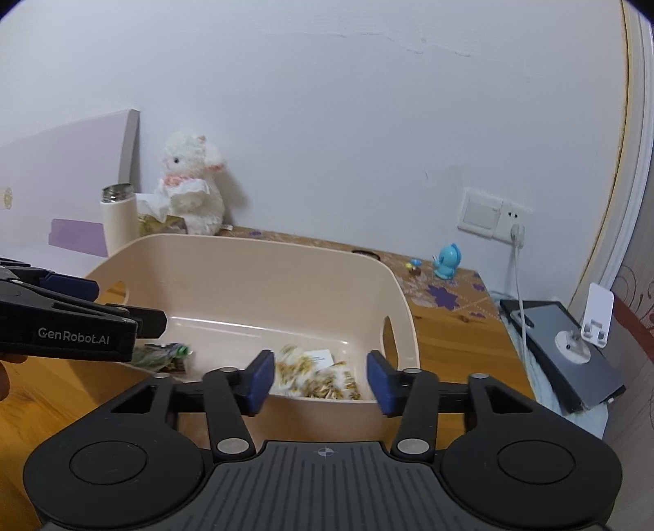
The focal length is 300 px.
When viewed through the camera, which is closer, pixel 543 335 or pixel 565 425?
pixel 565 425

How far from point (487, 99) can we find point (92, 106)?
1.00m

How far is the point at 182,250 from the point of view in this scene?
0.33 meters

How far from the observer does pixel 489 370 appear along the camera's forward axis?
1.188 feet

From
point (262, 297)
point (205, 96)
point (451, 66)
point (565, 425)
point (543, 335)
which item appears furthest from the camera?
point (205, 96)

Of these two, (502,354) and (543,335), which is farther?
(543,335)

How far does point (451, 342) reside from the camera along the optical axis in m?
0.41

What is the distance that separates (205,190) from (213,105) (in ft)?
0.68

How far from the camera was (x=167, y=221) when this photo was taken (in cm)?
50.6

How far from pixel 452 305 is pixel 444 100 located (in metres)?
0.40

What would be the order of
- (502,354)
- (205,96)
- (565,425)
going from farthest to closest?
(205,96) → (502,354) → (565,425)

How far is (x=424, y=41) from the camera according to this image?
1.393 ft

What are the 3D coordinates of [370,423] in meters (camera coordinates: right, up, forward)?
(0.028, -0.087, 0.177)

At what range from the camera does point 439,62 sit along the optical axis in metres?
0.44

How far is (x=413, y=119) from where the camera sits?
1.683 feet

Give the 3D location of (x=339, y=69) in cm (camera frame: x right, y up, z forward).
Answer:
(2.6, 42.1, 48.6)

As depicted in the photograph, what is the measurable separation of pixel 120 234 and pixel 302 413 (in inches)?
16.83

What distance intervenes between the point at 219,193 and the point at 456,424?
608 mm

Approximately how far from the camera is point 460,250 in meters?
0.63

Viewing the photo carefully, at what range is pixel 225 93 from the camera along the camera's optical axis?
0.54m

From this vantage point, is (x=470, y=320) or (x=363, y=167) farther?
(x=363, y=167)

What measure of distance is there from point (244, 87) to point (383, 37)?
0.30 metres

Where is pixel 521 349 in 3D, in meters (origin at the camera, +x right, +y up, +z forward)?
(0.373, -0.121, 0.487)
